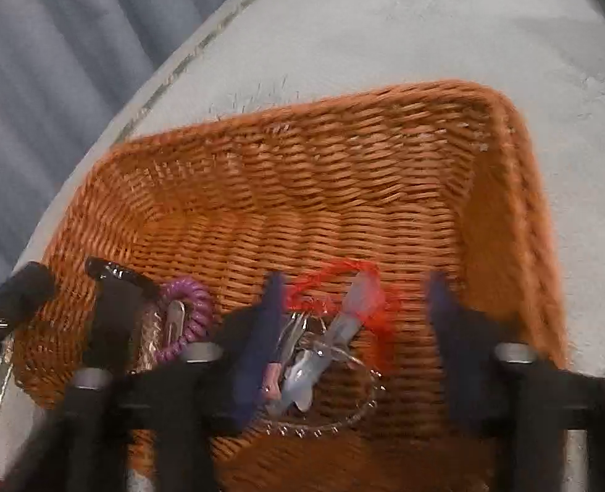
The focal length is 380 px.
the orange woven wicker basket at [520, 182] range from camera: 0.124 meters
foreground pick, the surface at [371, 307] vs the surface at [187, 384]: the surface at [187, 384]
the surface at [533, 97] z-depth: 0.235 meters
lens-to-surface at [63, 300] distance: 0.228 meters
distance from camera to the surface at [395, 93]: 0.177 meters
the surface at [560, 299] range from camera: 0.097 meters
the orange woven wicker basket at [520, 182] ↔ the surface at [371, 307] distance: 0.081 meters
